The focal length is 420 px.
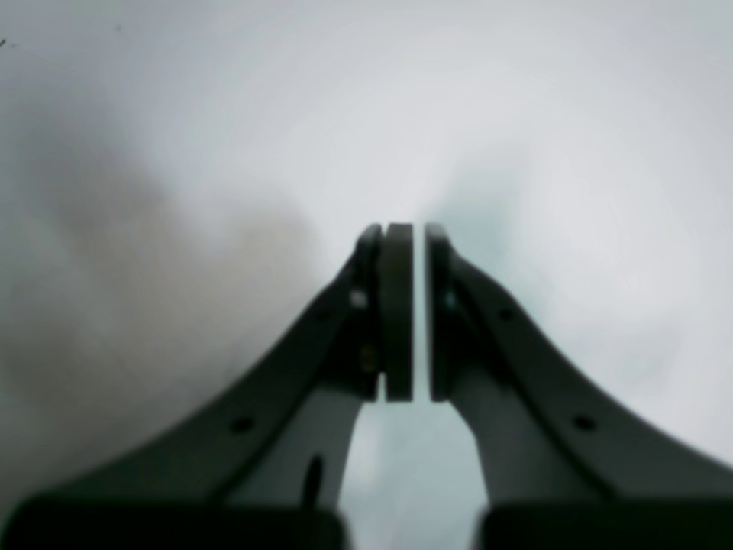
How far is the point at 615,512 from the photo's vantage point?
3.6 centimetres

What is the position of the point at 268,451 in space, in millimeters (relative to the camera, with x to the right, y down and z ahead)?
(-12, 23, 56)

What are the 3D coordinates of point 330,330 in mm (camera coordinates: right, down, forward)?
(-7, 10, 80)

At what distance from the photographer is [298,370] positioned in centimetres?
7.0

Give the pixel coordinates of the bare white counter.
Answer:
[650, 192]

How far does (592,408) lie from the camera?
0.187 ft

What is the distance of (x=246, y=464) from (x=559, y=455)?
0.039 metres

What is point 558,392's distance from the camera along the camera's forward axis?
6.0 cm

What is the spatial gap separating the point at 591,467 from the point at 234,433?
0.153ft

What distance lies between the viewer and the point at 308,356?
0.241 ft

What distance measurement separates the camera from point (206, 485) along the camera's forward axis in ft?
0.165

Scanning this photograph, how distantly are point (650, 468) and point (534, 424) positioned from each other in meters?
0.015

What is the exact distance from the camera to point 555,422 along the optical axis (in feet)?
0.180

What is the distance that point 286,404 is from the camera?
0.208 ft
